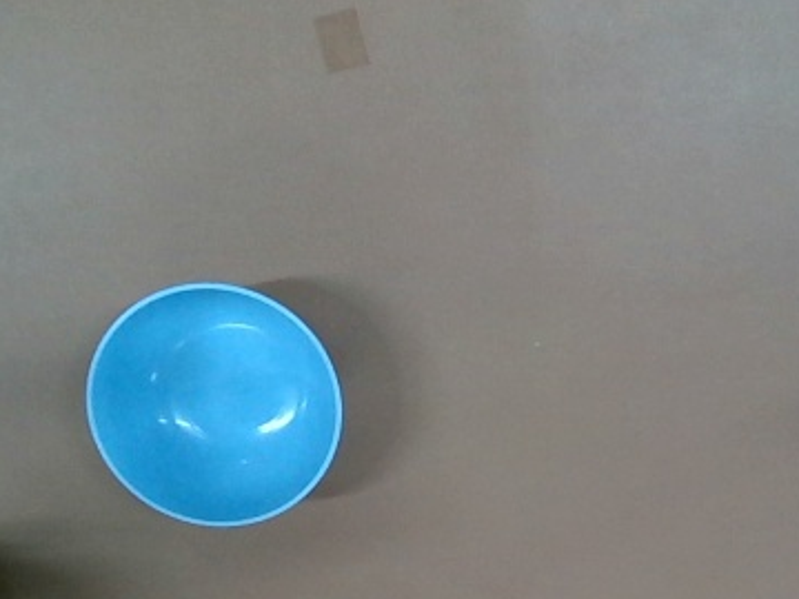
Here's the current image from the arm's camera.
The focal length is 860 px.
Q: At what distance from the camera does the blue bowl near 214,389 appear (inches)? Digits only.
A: 19.6
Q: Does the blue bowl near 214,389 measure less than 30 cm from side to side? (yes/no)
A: Yes
